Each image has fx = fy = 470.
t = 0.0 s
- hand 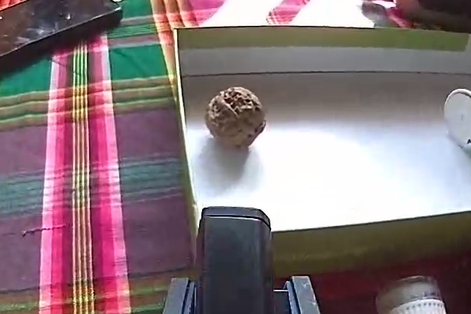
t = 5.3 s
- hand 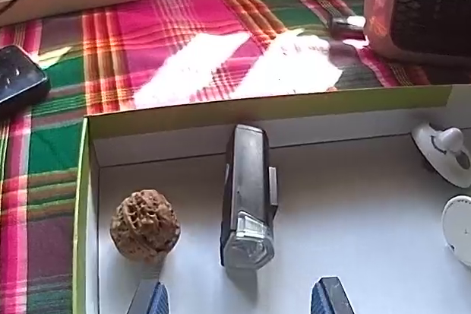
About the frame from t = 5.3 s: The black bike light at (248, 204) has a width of 2.0 cm.
